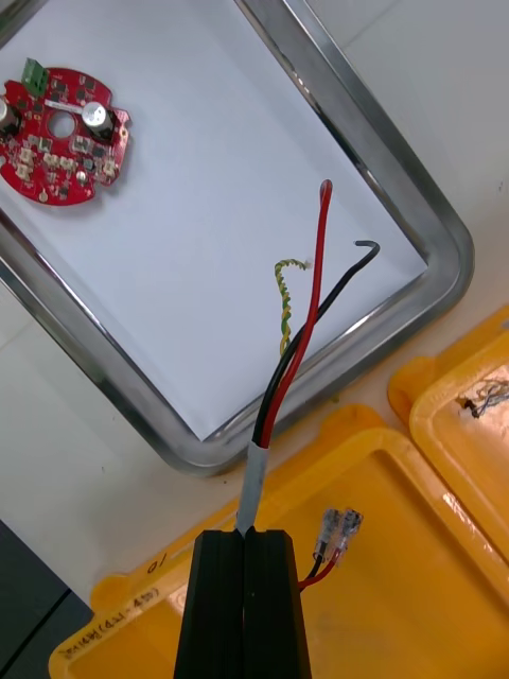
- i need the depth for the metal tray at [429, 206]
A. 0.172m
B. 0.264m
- B.
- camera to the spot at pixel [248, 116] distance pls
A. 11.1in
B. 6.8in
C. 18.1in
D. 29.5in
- A.
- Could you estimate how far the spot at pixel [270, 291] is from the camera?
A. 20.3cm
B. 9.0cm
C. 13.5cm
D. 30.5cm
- D.
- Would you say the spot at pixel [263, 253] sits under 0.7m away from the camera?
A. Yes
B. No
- A.
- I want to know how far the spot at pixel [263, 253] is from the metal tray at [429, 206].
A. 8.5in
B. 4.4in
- B.
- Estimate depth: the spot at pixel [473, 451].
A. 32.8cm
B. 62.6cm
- A.
